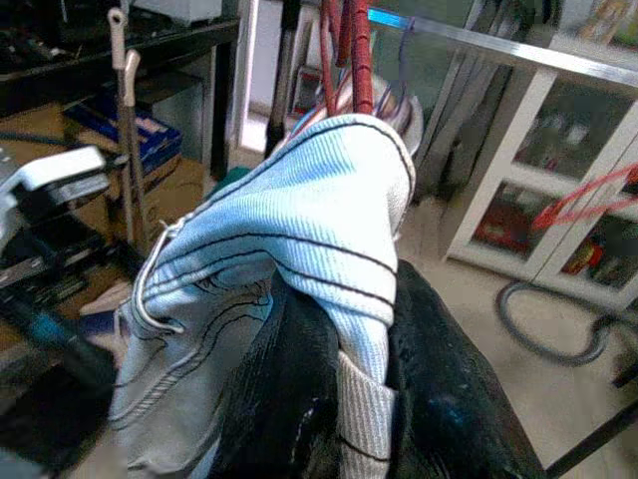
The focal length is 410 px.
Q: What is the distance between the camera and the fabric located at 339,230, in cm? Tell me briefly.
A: About 6.7 centimetres.
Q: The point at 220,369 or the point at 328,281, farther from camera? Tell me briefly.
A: I'd go with the point at 220,369.
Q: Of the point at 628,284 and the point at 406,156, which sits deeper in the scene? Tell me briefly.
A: It would be the point at 628,284.
